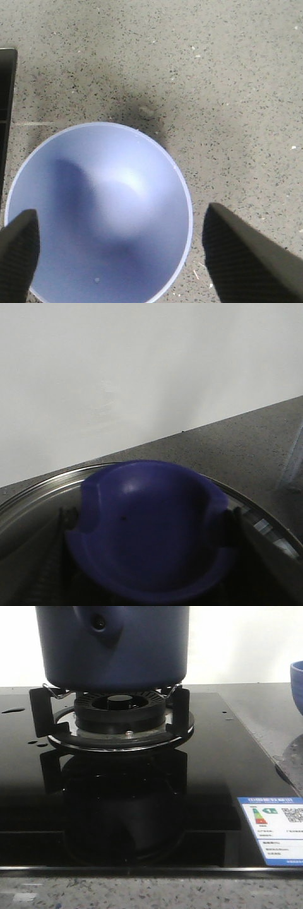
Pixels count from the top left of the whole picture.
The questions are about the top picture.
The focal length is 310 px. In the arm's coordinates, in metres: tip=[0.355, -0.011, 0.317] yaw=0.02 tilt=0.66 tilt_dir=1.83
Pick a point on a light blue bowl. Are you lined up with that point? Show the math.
Light blue bowl: at (101, 214)
Where the gripper would land if lowered vertically: (157, 230)
Error right in the picture ≈ -0.055 m
Error up in the picture ≈ 0.016 m
Picture right, in the arm's axes = (cos(yaw), sin(yaw)) = (cos(0.02), sin(0.02)) = (1.000, 0.020)
Picture up, in the arm's axes = (-sin(yaw), cos(yaw)) = (-0.020, 1.000)
Move = error right × picture right + error up × picture up = -0.055 × (1.000, 0.020) + 0.016 × (-0.020, 1.000) = (-0.055, 0.015) m
Goal = tip + move = (0.355, -0.011) + (-0.055, 0.015) = (0.300, 0.004) m
Distance to move = √((-0.055)² + 0.015²) = 0.057 m
Lined up (within 0.02 m)? 0.057 ≥ 0.02, so no
